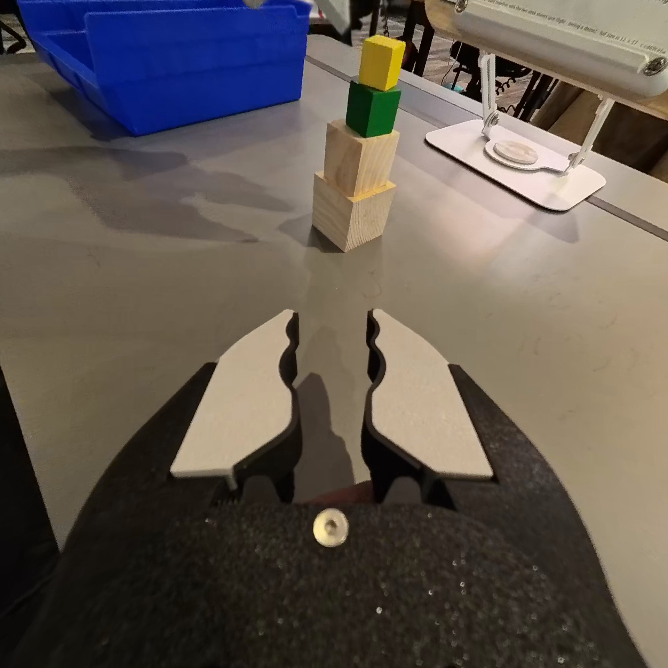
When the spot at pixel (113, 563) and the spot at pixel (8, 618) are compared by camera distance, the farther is the spot at pixel (8, 618).
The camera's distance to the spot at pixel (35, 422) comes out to 15.6 centimeters.
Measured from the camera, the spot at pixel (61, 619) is 4.2 centimeters away.
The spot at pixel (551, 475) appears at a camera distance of 6.2 centimeters.
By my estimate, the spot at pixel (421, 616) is 4.0 centimeters from the camera.
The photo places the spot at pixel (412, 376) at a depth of 8.8 centimeters.
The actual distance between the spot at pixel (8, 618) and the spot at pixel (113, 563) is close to 28.2 centimeters.
